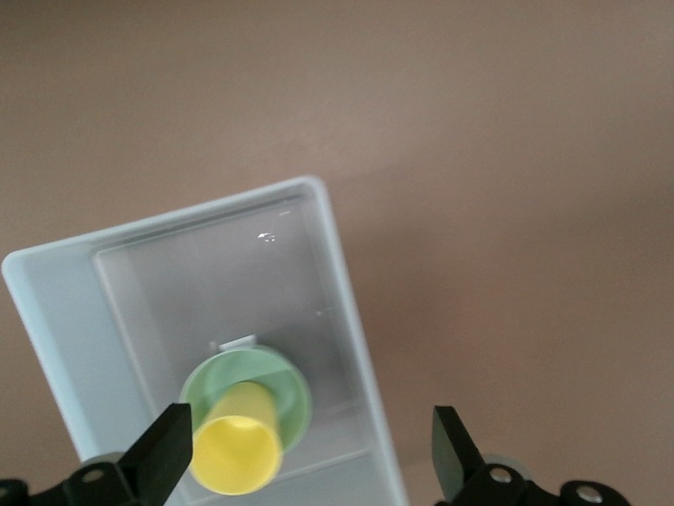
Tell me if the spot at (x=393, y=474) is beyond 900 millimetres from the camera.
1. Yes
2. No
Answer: 2.
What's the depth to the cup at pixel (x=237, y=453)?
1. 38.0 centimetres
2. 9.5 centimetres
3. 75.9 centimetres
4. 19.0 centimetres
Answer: 1.
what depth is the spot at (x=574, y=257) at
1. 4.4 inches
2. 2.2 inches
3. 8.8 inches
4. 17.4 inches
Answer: 4.
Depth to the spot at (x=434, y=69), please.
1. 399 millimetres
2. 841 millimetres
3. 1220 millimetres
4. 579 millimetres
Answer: 1.
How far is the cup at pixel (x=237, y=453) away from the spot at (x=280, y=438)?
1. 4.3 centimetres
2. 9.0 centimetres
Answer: 1.
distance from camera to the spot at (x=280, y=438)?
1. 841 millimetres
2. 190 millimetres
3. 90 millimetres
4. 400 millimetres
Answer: 4.
